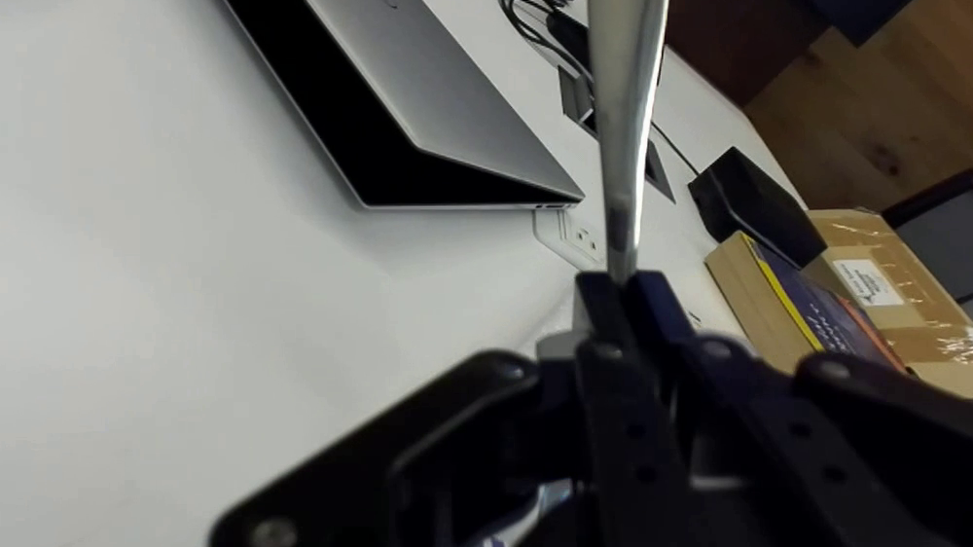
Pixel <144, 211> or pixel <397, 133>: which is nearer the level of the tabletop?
pixel <144, 211>
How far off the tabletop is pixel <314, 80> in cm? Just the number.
2.4
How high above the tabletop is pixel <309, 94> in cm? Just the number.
1.6
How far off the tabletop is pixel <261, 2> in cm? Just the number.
2.5
